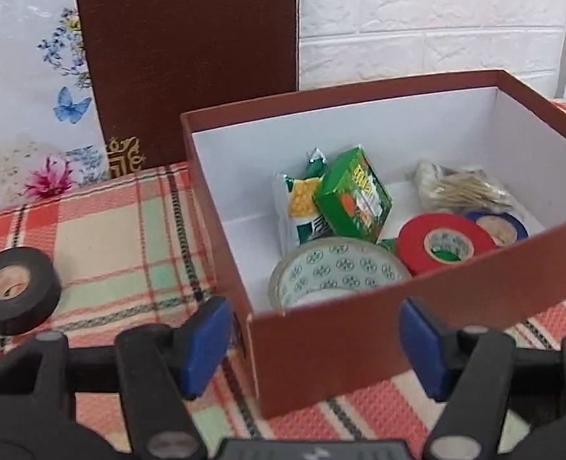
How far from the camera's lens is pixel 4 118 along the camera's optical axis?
361 millimetres

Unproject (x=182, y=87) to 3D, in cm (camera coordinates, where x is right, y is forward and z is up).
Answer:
(-9.2, 41.4, 12.7)

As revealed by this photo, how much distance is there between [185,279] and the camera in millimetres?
331

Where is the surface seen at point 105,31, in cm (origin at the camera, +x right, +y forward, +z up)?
(-15.2, 35.8, 16.3)

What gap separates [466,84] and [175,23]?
25.2 centimetres

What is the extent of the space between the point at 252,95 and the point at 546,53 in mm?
456

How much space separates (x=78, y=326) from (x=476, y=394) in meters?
0.283

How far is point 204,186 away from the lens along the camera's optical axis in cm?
24.7

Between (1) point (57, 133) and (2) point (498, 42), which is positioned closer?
(1) point (57, 133)

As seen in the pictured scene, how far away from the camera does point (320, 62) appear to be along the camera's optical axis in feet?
1.560

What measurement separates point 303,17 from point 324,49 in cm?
4.4

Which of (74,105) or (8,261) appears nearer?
(8,261)

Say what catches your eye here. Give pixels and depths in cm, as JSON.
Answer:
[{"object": "brown board", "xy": [191, 33], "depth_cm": 38.8}, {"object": "patterned tape roll", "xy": [339, 274], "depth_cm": 30.6}, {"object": "snack packet", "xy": [297, 203], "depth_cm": 31.9}, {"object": "black tape roll", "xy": [14, 291], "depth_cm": 29.6}, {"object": "red tape roll", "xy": [445, 242], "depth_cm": 30.5}, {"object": "green carton", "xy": [353, 195], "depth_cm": 32.8}]

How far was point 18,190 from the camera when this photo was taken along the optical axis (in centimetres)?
40.3

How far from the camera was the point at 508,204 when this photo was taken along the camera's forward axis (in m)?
0.336

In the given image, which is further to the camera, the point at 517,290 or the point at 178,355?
the point at 517,290

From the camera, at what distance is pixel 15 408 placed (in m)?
0.065

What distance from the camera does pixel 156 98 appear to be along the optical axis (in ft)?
1.347
